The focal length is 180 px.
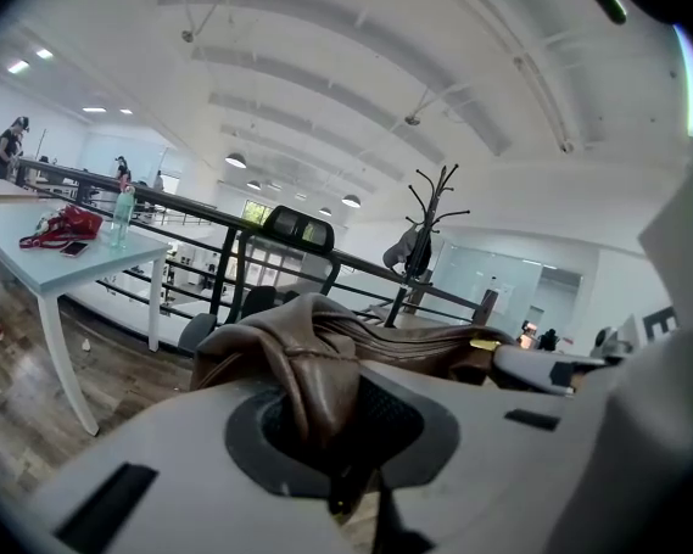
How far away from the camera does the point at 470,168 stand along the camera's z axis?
286.2 centimetres

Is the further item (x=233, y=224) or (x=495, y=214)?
(x=495, y=214)

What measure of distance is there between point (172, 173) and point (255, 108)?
3285 millimetres

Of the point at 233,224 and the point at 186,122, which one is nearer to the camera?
the point at 233,224

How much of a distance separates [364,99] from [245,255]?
11.680 feet

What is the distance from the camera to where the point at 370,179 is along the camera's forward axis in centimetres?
467.7

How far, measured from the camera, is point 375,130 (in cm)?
310.6

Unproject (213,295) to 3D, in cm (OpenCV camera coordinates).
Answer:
(-87.4, 13.1, 104.1)

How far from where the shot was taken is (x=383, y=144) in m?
3.408

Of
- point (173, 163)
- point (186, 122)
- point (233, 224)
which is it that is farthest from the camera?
point (173, 163)

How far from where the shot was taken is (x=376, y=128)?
3.037 metres

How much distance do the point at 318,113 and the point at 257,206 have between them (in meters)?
3.724

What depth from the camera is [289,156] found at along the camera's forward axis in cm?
447.1

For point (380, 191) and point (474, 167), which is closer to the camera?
point (474, 167)

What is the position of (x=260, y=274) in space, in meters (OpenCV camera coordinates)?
(-0.400, -0.009, 0.796)

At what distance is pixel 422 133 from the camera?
2717 mm

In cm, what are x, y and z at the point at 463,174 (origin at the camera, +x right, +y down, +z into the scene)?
(233.5, -197.5, 300.7)

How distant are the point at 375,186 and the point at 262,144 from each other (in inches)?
135.98

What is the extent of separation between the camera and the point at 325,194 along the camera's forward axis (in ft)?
19.349

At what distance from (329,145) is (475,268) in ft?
14.308

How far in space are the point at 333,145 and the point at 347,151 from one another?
38.9 centimetres

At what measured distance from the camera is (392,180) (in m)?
4.460

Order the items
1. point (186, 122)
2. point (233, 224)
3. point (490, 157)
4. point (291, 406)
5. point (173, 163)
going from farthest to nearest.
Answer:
point (173, 163), point (186, 122), point (490, 157), point (233, 224), point (291, 406)
